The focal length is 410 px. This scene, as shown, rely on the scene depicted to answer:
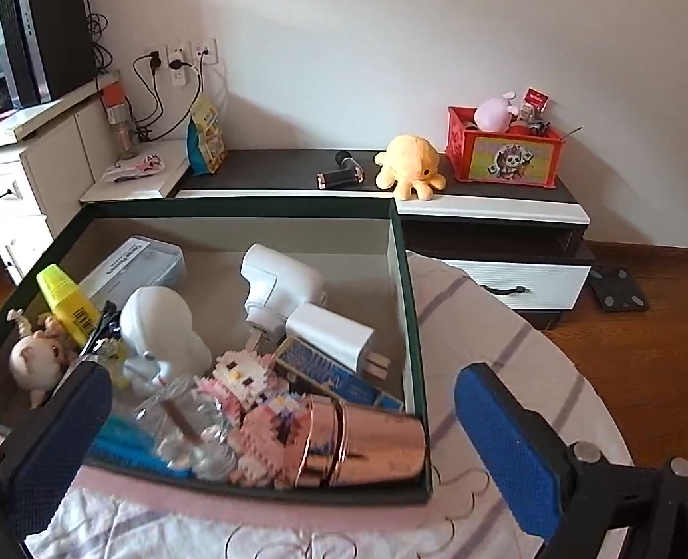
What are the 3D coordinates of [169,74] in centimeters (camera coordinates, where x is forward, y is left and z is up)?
(111.6, 54.7, 66.3)

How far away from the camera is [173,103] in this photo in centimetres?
117.8

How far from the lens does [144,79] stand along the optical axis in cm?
112.2

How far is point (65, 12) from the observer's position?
80.6 centimetres

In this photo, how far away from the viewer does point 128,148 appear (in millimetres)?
1169

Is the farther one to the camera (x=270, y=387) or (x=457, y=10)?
(x=457, y=10)

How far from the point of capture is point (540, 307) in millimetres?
1189

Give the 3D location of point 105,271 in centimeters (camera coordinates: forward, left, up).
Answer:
(28.1, 18.5, 0.4)

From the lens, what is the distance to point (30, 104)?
2.780ft

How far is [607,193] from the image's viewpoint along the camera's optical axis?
1.357 metres

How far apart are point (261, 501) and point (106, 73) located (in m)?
1.416

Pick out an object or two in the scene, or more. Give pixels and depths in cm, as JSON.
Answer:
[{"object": "blue printed carton", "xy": [335, 378], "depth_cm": 22.9}, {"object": "rose-gold metal cup", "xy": [358, 444], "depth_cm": 15.6}, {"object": "white charger plug", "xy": [339, 338], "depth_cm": 23.4}]

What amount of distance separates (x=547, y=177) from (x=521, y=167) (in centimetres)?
9.9

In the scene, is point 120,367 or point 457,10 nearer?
point 120,367

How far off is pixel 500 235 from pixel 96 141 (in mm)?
1248

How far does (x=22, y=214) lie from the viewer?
2.813 feet

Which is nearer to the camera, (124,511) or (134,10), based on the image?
(124,511)

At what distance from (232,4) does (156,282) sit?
110.5 centimetres
